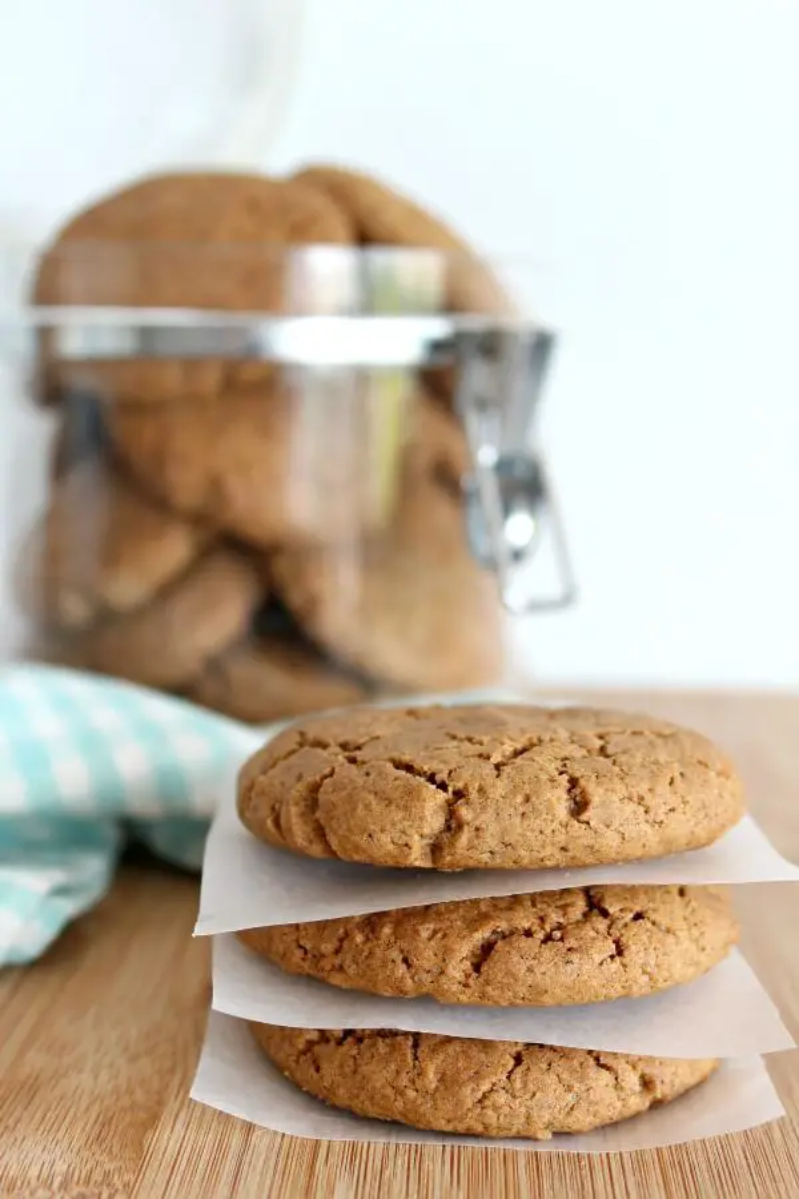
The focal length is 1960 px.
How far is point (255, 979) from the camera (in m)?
0.326
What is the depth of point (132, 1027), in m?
0.344
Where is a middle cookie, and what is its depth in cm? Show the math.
Position in the image: (517, 945)
Endpoints: (257, 953), (737, 937)
Apparent size = √((737 − 257)² + (953 − 937)²) = 480 px
Actual size ≈ 7.5 cm
Distance from the camera = focal length × actual size ÷ apparent size = 1960 × 7.5 ÷ 480 = 30.6 cm
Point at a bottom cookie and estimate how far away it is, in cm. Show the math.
Position in the image: (474, 1078)
Endpoints: (266, 1054), (706, 1078)
Apparent size = √((706 − 266)² + (1078 − 1054)²) = 441 px
Actual size ≈ 6.9 cm
Distance from the camera = focal length × actual size ÷ apparent size = 1960 × 6.9 ÷ 441 = 30.7 cm
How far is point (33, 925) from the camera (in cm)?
37.3
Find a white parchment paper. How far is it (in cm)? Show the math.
Position in the image: (316, 1119)
Endpoints: (192, 1091), (779, 1115)
Apparent size = √((779 − 192)² + (1115 − 1091)²) = 587 px
Actual size ≈ 9.4 cm
Distance from the camera = focal length × actual size ÷ apparent size = 1960 × 9.4 ÷ 587 = 31.4 cm
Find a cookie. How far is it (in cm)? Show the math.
Position in the image: (486, 789)
Endpoints: (239, 789), (738, 789)
Apparent size = 738 − 239 = 499 px
Actual size ≈ 7.8 cm
Distance from the camera = focal length × actual size ÷ apparent size = 1960 × 7.8 ÷ 499 = 30.6 cm
